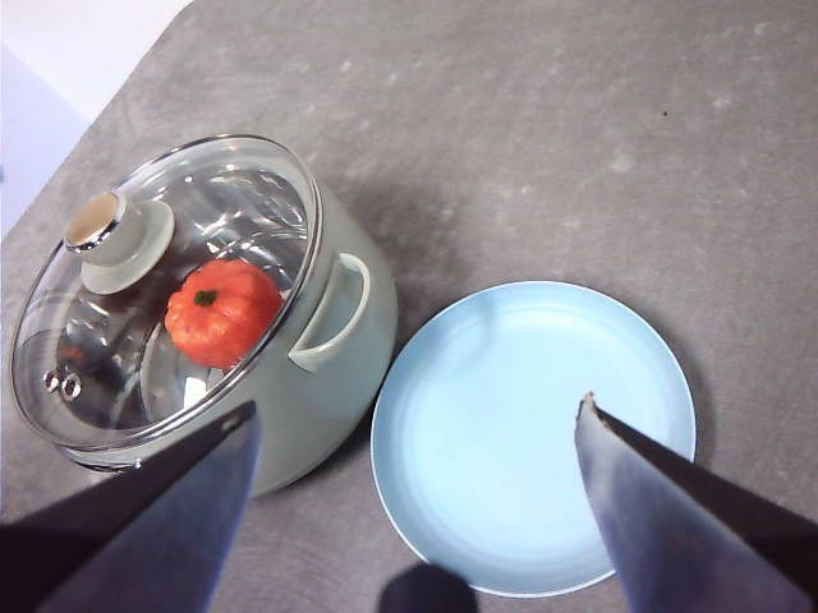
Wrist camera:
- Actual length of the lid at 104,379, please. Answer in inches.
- Maybe 9.1 in.
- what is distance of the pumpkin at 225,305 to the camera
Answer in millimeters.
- It's roughly 389 mm from the lens.
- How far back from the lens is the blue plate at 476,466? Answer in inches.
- About 14.8 in.
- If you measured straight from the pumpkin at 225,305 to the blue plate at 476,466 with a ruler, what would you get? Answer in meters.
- ~0.198 m
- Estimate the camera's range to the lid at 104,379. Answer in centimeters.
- Around 40.8 cm.
